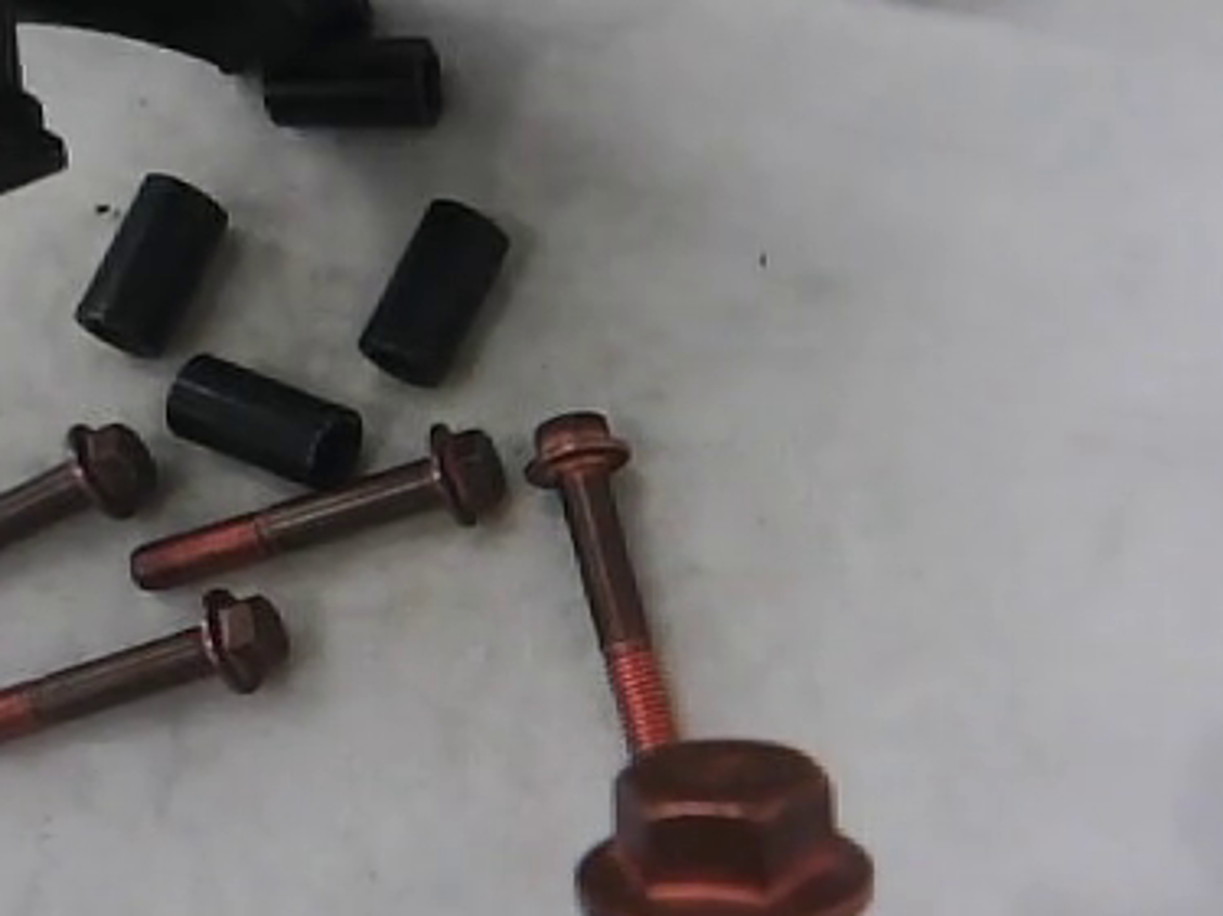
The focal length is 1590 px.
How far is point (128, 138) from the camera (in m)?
0.349
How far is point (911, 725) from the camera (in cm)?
29.3
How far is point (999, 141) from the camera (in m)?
0.325
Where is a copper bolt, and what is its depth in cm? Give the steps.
Location: (461, 477)
Endpoints: (165, 538), (500, 466)
Apparent span = √((500 − 165)² + (538 − 466)²) = 343 px
True span ≈ 6.8 cm
Distance = focal length × true span / apparent span = 1590 × 6.8 / 343 = 31.5 cm
